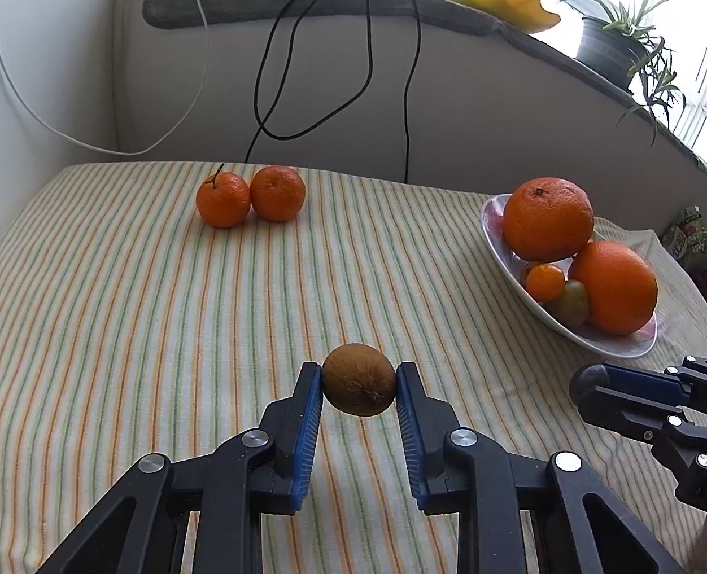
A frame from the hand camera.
Q1. Calculate the distance from the spot at (169, 167) to the spot at (653, 292). Answer in cm. Just the number.
A1. 39.3

Q2. Can you tell me whether the spot at (518, 55) or the spot at (633, 151) is closer to the camera?
A2. spot at (518, 55)

Q3. depth check: the spot at (345, 268) vs the spot at (169, 167), which is farther
A3. spot at (169, 167)

Q4. The spot at (248, 389) is how far from the spot at (518, 55)? Answer in cm. Just the number.
A4. 48.2

